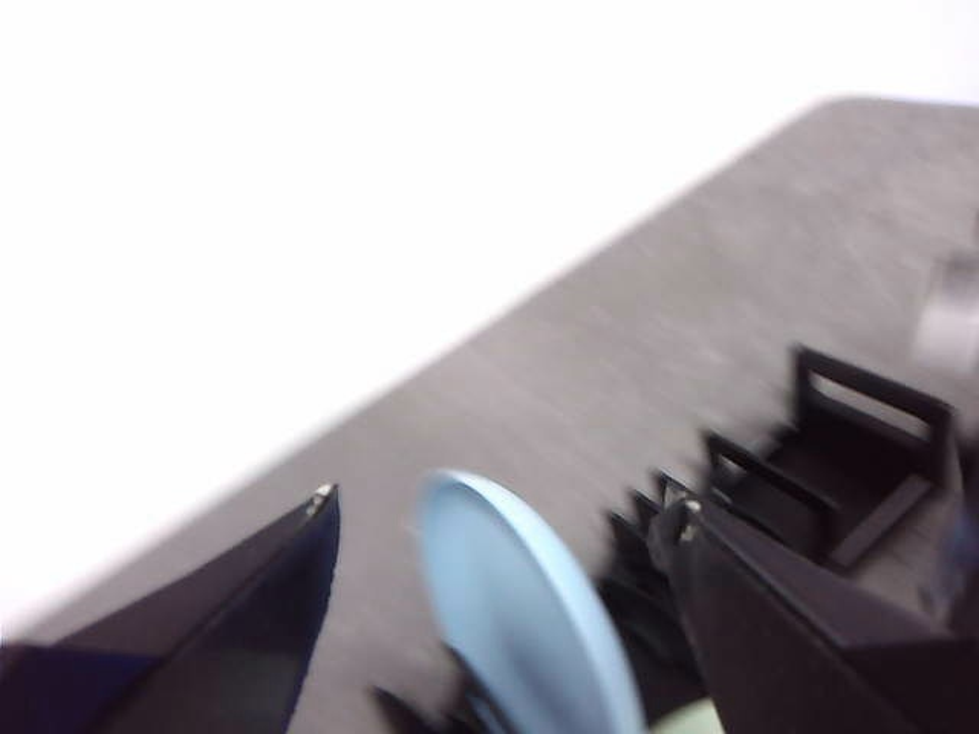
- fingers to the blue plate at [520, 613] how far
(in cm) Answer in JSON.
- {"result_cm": 30.7}
